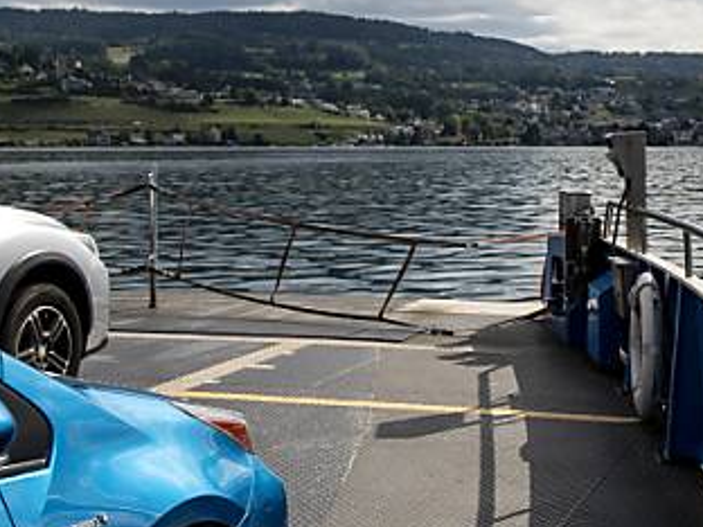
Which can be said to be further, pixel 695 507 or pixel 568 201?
pixel 568 201

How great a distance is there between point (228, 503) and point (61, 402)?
20.9 inches

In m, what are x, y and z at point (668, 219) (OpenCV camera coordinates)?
(1.96, -0.26, 7.36)

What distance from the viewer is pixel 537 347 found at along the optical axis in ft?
34.2

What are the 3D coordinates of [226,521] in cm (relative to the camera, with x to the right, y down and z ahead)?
(-30, 66, 329)

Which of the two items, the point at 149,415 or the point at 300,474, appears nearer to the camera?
the point at 149,415

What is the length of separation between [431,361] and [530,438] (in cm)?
264

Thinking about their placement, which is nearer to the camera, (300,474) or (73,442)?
(73,442)

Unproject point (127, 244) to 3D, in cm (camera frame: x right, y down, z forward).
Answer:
(-669, -65, 3987)

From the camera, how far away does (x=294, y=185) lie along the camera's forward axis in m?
74.8

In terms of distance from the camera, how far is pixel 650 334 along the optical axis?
721 cm

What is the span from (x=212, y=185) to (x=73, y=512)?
7196 cm

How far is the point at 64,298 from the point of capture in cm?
834

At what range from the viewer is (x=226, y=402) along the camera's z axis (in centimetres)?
832

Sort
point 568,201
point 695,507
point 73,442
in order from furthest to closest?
point 568,201, point 695,507, point 73,442

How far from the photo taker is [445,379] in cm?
898

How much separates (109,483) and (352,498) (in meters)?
3.29

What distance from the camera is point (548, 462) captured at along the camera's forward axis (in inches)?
260

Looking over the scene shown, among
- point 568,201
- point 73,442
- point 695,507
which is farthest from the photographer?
point 568,201

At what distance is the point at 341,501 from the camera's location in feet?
20.0

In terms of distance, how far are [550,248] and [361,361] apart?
3.08 metres

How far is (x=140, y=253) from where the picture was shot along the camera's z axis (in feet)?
119

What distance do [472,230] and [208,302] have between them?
30.0 metres
